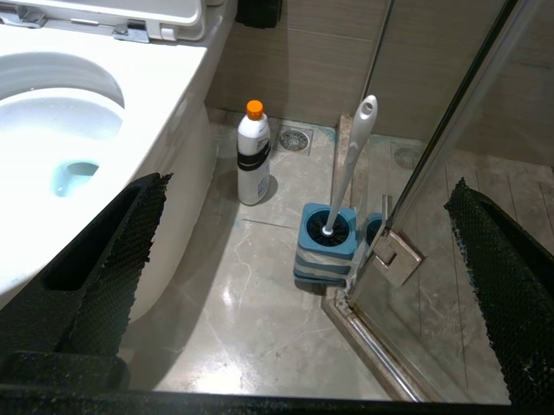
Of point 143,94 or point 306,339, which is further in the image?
point 306,339

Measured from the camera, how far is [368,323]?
66.1 centimetres

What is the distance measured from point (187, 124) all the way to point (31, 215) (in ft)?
0.936

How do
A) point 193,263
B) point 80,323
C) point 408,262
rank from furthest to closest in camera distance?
point 193,263
point 408,262
point 80,323

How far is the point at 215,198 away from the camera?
0.909 metres

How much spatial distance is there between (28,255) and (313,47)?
751mm

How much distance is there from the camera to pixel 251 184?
837 millimetres

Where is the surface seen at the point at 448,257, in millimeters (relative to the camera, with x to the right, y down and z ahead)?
(193, 56, 415)

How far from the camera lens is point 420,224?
0.422 metres

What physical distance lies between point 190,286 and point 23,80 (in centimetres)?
46.4

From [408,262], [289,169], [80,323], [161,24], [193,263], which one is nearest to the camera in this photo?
[80,323]

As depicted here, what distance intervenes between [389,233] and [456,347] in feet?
0.575

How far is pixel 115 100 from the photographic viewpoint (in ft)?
1.833

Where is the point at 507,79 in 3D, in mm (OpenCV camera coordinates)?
(175, -97, 279)

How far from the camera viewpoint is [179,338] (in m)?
0.705

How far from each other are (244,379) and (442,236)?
0.456m

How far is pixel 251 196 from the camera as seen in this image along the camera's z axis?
0.872 meters

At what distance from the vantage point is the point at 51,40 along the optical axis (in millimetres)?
544

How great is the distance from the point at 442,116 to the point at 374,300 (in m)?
0.351

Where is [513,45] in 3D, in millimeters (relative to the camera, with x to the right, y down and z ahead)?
(170, -116, 264)

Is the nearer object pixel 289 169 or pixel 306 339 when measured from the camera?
pixel 306 339

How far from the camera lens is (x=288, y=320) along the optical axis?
2.417 ft

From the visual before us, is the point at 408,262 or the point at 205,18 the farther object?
the point at 205,18
